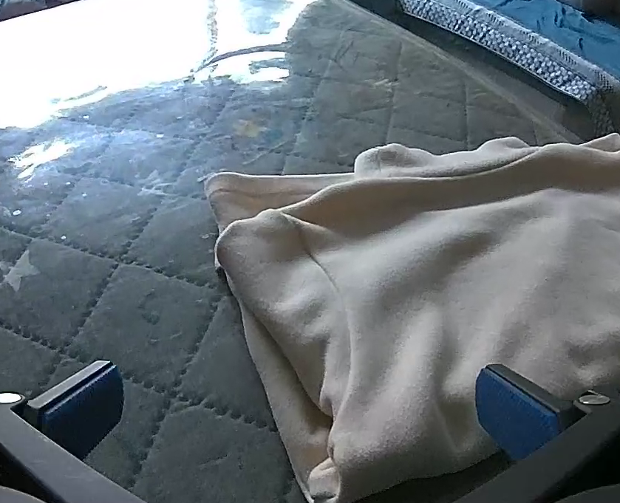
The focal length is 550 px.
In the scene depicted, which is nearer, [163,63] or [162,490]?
[162,490]

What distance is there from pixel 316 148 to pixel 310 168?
0.071 ft

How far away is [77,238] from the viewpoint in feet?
0.861

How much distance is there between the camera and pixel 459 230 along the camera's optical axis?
0.257 m

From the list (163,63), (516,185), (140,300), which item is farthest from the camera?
(163,63)

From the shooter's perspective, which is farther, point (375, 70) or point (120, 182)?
point (375, 70)

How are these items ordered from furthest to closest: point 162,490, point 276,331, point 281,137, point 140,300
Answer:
point 281,137
point 140,300
point 276,331
point 162,490

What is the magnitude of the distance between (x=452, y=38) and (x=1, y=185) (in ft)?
4.957

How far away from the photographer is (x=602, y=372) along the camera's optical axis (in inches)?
7.99

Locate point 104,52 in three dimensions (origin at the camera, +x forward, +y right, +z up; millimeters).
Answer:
(411, -171, 165)

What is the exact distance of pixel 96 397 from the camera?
0.122m

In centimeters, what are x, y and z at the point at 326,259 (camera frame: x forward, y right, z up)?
(23.8, 0.7, -0.4)

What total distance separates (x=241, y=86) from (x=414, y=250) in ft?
0.664

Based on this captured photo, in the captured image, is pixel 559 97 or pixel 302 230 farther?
pixel 559 97

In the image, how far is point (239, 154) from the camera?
317 millimetres

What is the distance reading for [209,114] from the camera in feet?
1.140

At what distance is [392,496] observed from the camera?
0.615ft

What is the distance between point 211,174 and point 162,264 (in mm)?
70

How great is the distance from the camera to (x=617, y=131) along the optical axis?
126.5 cm

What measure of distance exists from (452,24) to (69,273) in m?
1.530

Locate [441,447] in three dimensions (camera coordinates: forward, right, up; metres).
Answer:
(0.174, 0.045, -0.067)

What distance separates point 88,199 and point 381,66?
0.827 ft

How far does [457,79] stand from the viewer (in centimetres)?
41.2
